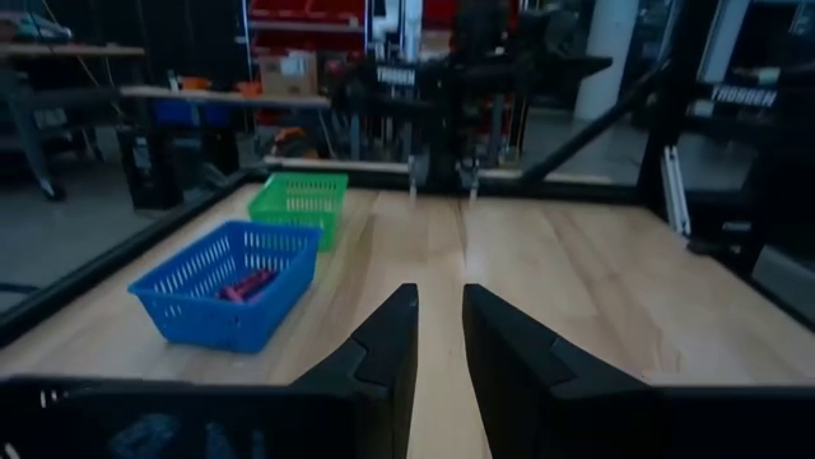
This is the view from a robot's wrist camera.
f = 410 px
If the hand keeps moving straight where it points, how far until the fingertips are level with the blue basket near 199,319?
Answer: 18.8 cm
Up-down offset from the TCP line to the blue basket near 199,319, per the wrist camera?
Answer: down: 12.1 cm
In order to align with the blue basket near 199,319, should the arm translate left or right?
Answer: left
